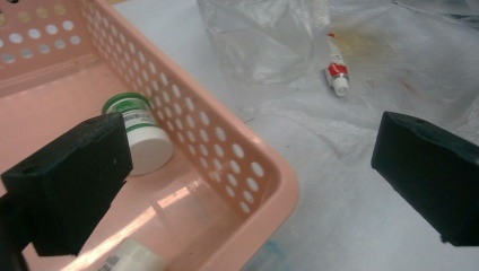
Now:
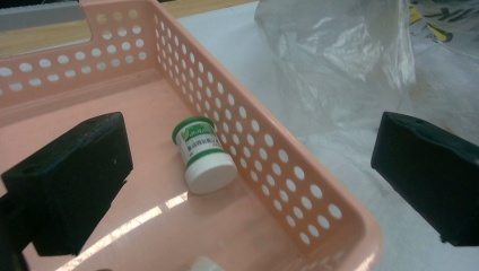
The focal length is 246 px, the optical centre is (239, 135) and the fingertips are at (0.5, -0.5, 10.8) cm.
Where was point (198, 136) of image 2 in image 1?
[126, 112]
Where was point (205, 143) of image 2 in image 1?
[132, 119]
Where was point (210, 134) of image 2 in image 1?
[140, 110]
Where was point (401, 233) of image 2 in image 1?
[357, 193]
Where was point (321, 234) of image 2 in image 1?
[254, 198]
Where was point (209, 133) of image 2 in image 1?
[139, 109]
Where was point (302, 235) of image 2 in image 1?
[242, 204]
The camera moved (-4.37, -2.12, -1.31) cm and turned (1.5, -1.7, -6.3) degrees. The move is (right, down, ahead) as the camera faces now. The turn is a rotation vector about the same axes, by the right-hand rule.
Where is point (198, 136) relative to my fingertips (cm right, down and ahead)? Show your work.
Same point in image 1: (126, 112)
Lens distortion: small
Without the rotation = (126, 112) rotated by (-1.5, 1.7, 6.3) degrees = (138, 107)
Shift in x = 138 - 198 = -60 px
Pixels from centre = 138 - 239 = -101 px
Depth = (focal length · move right - pixels from centre · move ahead) / shift = (246 · (-4.37) - (-101) · (-1.31)) / (-60) = (-1075.02 - 132.31) / (-60) = -1207.33 / (-60) = 20.1 cm
Right of the camera = (x - centre x) · depth / focal length = (198 - 239) · 20.1 / 246 = -3.4 cm
Down from the camera = (y - centre y) · depth / focal length = (136 - 135) · 20.1 / 246 = 0.1 cm
Offset = (right, down, depth) - fingertips = (-3.4, 0.1, 20.1) - (0.5, -0.5, 10.8) = (-3.9, 0.6, 9.3) cm
Between the fingers? no
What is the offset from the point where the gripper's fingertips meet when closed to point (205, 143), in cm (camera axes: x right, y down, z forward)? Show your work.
Same point in image 1: (132, 119)
Lens distortion: small
Without the rotation = (132, 119) rotated by (-1.5, 1.7, 6.3) degrees = (143, 115)
Shift in x = 143 - 205 = -62 px
Pixels from centre = 143 - 239 = -96 px
Depth = (focal length · move right - pixels from centre · move ahead) / shift = (246 · (-4.37) - (-96) · (-1.31)) / (-62) = (-1075.02 - 125.76) / (-62) = -1200.78 / (-62) = 19.4 cm
Right of the camera = (x - centre x) · depth / focal length = (205 - 239) · 19.4 / 246 = -2.7 cm
Down from the camera = (y - centre y) · depth / focal length = (143 - 135) · 19.4 / 246 = 0.6 cm
Offset = (right, down, depth) - fingertips = (-2.7, 0.6, 19.4) - (0.5, -0.5, 10.8) = (-3.2, 1.1, 8.6) cm
Between the fingers? no
